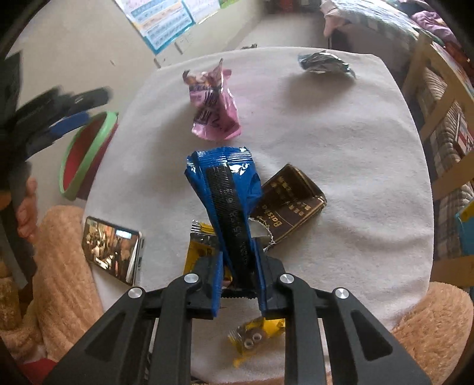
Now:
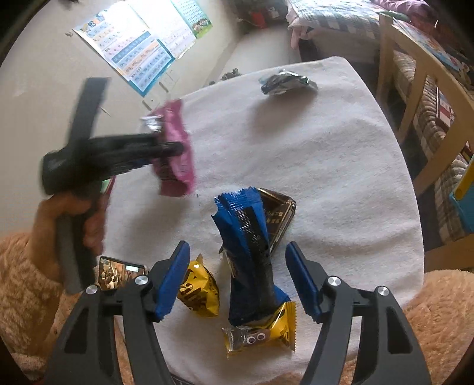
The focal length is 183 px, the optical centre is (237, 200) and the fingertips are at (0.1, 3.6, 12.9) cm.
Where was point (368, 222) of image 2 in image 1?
[393, 220]
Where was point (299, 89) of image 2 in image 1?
[338, 74]
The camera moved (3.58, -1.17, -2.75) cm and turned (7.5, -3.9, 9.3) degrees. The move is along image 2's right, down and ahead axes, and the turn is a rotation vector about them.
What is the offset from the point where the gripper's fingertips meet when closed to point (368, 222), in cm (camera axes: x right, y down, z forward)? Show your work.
Same point in image 1: (393, 220)
Lens distortion: too large to triangulate
Depth by eye ≈ 14.6 cm
Right of the camera ≈ 12.9 cm
Down from the camera ≈ 2.2 cm
Offset = (right, down, depth) − fingertips = (12.9, 2.2, 14.6) − (0.1, 3.6, 12.9) = (12.8, -1.4, 1.7) cm
Between the fingers? no
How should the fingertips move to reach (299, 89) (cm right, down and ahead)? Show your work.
Same point in image 1: (338, 74)
Lens distortion: too large to triangulate
Depth by eye ≈ 24.5 cm
Right of the camera ≈ 10.0 cm
Down from the camera ≈ -18.0 cm
Offset = (right, down, depth) − fingertips = (10.0, -18.0, 24.5) − (0.1, 3.6, 12.9) = (9.9, -21.6, 11.6) cm
Between the fingers? no
